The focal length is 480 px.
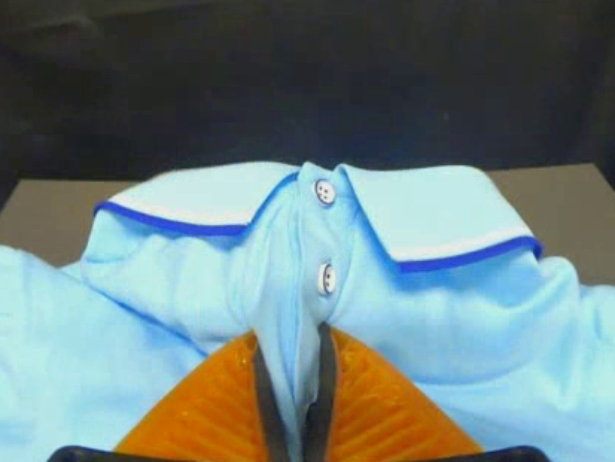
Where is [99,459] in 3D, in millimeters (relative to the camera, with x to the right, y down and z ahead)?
(-39, 53, 76)

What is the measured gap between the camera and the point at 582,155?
859 millimetres

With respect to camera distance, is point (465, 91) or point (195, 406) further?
point (465, 91)

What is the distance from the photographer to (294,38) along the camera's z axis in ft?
2.32

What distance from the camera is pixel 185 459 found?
0.284ft

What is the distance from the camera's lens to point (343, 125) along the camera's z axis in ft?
2.73

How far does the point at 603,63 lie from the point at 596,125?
5.96 inches

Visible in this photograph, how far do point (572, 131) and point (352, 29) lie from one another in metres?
0.49

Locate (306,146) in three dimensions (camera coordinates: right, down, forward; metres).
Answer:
(-0.003, -0.175, 0.864)

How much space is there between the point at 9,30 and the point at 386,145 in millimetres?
724

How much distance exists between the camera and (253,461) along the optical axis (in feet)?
0.29

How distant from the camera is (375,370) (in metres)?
0.13

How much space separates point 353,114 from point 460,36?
24.2 cm

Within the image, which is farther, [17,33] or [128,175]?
[128,175]

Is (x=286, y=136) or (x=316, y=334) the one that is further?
(x=286, y=136)

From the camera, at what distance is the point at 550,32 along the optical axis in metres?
0.67

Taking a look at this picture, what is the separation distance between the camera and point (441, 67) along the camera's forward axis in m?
0.74
